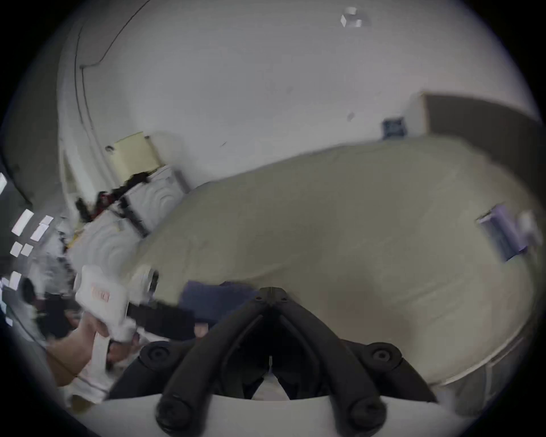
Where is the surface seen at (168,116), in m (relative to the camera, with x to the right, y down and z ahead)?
(-1.006, -0.988, 1.143)

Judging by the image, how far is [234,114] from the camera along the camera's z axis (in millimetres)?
1057

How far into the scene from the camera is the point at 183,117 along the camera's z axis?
1134 mm

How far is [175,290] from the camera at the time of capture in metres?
0.396

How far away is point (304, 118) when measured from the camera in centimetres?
96.5

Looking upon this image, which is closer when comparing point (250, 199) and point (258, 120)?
point (250, 199)

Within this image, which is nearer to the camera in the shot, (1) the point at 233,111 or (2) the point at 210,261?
(2) the point at 210,261

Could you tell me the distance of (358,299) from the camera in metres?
0.202

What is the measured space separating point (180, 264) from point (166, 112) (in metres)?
1.525

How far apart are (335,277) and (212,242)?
1.285 feet

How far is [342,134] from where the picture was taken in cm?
96.1

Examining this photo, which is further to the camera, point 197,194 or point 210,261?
point 197,194

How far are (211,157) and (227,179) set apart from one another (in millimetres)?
483

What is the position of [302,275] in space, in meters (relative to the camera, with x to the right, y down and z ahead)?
(0.054, 0.103, 0.278)

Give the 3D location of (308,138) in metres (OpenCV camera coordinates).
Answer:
(0.256, -0.574, 1.055)

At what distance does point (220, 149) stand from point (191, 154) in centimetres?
34.2

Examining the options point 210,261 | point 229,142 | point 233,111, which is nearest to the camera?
point 210,261

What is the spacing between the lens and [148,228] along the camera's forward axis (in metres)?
0.986

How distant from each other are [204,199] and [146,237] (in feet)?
1.886

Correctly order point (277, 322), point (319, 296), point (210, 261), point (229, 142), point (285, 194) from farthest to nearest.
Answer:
1. point (229, 142)
2. point (285, 194)
3. point (210, 261)
4. point (319, 296)
5. point (277, 322)

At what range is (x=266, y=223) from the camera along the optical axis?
1.480 ft

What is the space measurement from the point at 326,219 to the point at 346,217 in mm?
48

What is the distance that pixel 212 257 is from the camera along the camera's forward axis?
1.435 feet
